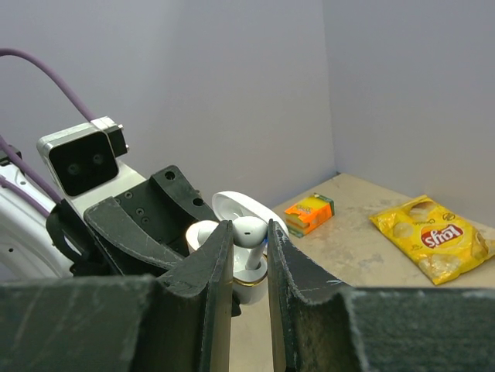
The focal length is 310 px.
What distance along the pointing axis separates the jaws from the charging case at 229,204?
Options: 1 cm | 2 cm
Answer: 2 cm
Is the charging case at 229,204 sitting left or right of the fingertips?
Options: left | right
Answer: left
